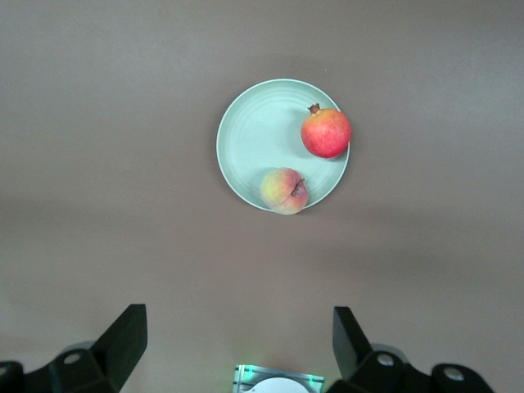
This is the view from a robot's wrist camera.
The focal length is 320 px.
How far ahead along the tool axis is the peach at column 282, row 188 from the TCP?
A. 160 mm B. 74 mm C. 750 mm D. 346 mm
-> D
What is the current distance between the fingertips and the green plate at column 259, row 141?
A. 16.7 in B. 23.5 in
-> A
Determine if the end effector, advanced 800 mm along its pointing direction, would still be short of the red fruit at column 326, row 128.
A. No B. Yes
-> A
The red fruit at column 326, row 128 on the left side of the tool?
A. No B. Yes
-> A
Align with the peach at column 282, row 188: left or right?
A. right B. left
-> A
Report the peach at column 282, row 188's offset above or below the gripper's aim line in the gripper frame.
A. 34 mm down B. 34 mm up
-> B
